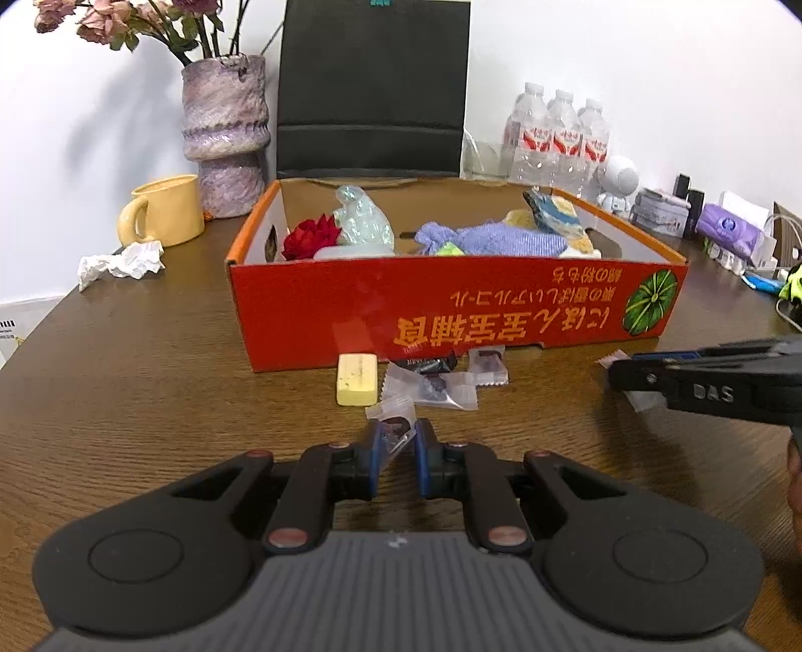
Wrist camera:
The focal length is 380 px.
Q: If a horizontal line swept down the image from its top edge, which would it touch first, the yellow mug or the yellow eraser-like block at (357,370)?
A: the yellow mug
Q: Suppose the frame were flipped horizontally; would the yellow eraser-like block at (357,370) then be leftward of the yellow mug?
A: yes
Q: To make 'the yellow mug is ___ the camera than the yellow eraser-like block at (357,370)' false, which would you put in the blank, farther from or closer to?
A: closer to
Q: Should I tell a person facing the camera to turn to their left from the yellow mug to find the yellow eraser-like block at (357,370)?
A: yes
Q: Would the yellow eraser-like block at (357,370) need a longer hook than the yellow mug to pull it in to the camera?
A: no
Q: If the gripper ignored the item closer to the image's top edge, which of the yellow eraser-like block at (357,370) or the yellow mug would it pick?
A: the yellow eraser-like block
